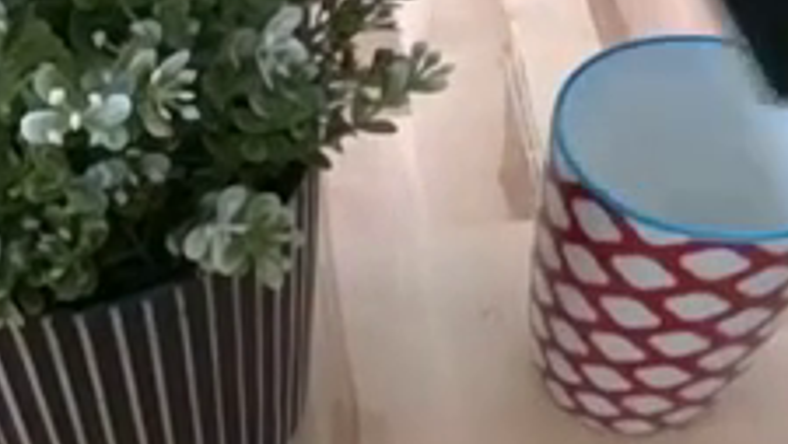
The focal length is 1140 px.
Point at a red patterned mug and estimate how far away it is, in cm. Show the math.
Pixel: (688, 239)
Opposite edges: (553, 102), (783, 312)
Size in the image = √((783 − 553)² + (312 − 102)²) = 311 px
Actual size ≈ 8.6 cm
Depth = focal length × actual size / size in the image = 1140 × 8.6 / 311 = 31.5 cm
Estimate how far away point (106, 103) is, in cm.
19.8
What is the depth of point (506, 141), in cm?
46.7
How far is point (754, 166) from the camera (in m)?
0.326
